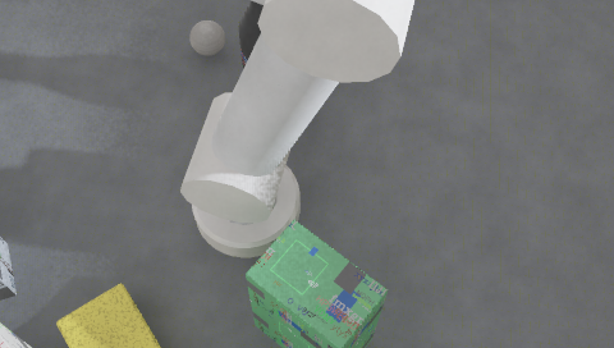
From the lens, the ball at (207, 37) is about 0.872 m away.
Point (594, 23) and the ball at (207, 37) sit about 0.464 m from each other.
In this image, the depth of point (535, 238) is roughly 0.809 m.
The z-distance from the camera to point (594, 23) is 0.931 m.
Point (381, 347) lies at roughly 0.759 m from the camera.
